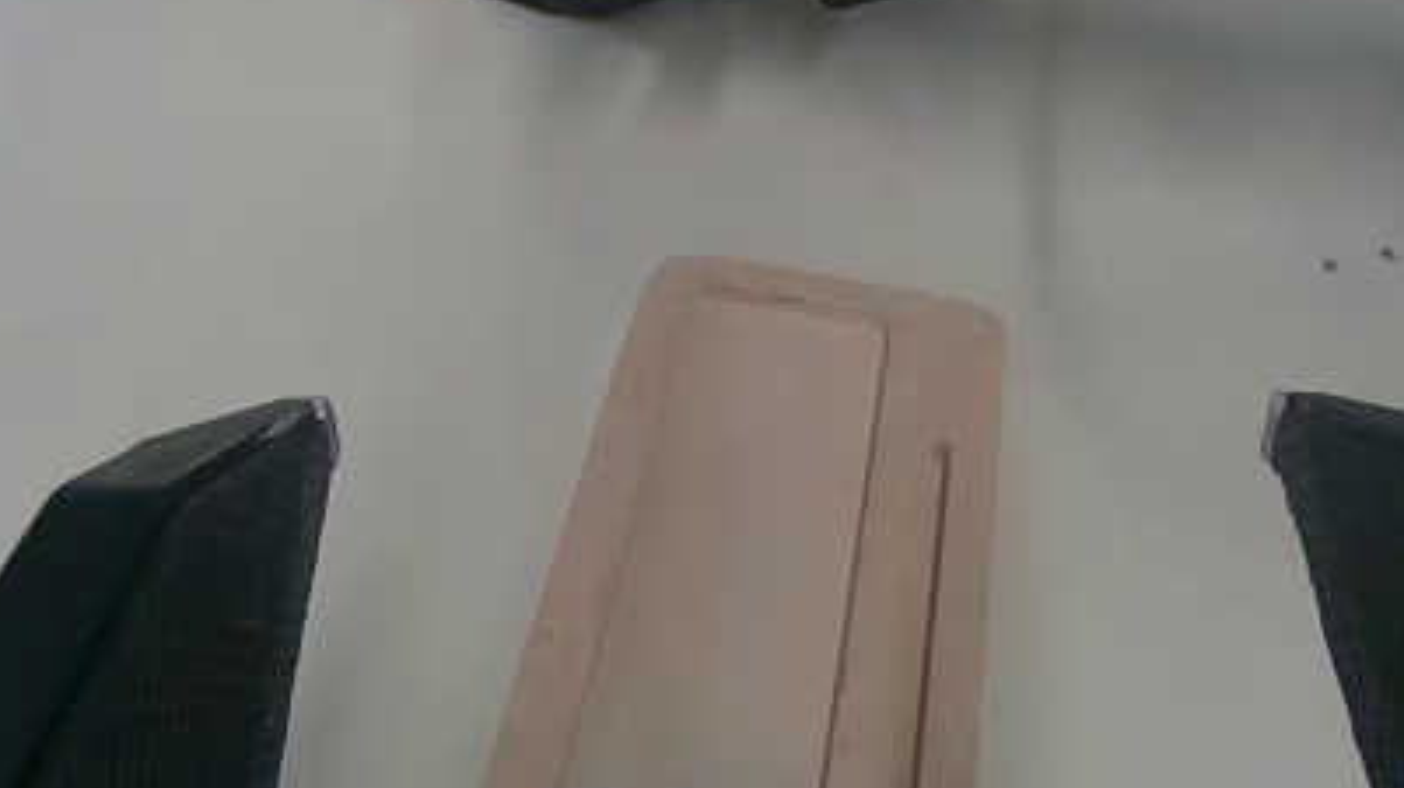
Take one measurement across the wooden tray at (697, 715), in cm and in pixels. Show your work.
True span ≈ 6.5 cm
Opposite edges: (510, 703), (975, 734)
Apparent span = √((975 - 510)² + (734 - 703)²) = 466 px
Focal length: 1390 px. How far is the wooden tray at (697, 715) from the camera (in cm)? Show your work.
Depth = focal length · true span / apparent span = 1390 · 6.5 / 466 = 19.4 cm
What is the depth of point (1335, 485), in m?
0.096
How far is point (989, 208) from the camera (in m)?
0.275
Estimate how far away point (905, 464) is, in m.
0.227
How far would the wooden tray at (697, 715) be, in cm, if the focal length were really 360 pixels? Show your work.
Depth = focal length · true span / apparent span = 360 · 6.5 / 466 = 5.0 cm
